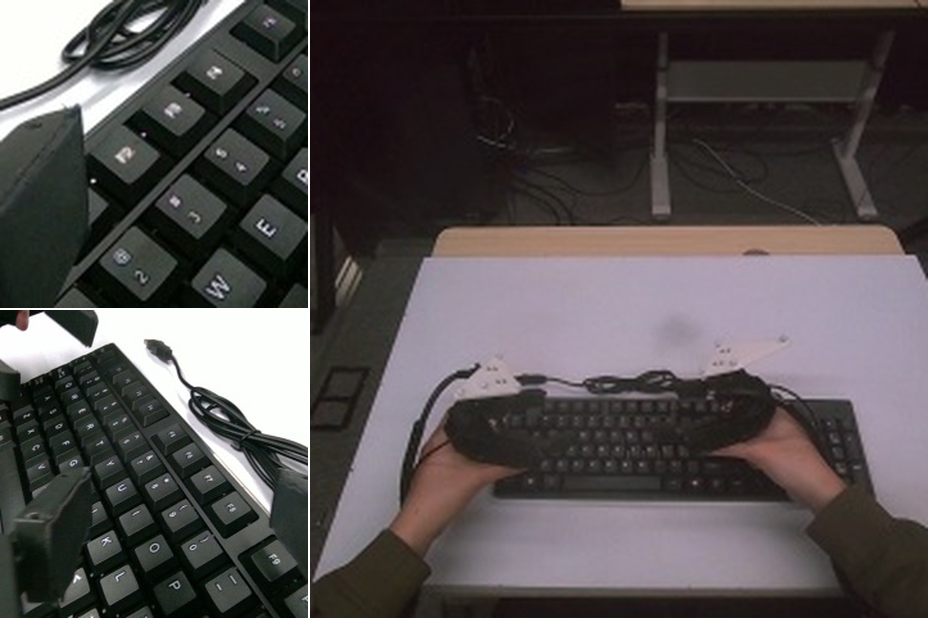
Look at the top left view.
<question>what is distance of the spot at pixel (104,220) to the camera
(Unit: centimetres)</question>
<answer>13.4</answer>
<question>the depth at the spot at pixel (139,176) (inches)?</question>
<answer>5.5</answer>
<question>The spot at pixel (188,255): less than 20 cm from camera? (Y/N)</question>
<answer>Y</answer>
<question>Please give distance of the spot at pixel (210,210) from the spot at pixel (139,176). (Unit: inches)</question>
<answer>0.8</answer>
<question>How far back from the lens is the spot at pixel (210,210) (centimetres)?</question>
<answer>13.4</answer>
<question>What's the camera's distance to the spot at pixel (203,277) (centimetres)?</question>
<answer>12.6</answer>
